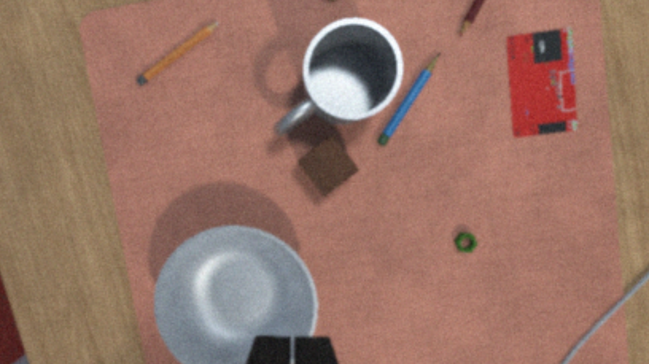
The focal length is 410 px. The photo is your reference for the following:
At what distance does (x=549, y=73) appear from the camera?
0.370 meters

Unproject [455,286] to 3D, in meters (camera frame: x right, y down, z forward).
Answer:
(0.116, 0.095, 0.383)

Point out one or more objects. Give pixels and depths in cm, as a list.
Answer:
- bowl [231,299]: 36.9 cm
- card [541,83]: 37.1 cm
- pencil [175,54]: 34.5 cm
- pen [406,102]: 35.8 cm
- nut [471,242]: 37.6 cm
- mug [347,75]: 35.8 cm

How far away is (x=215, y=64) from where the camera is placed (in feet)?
1.162

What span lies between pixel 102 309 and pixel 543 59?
0.452 meters

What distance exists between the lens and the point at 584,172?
1.248 ft

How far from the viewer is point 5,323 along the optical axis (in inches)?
45.48

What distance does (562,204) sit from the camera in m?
0.382

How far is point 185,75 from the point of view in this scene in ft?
1.160

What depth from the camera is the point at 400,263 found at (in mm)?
378

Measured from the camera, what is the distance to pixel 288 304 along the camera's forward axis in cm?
36.7

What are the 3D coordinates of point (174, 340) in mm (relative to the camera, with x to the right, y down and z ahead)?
(-130, 137, 340)
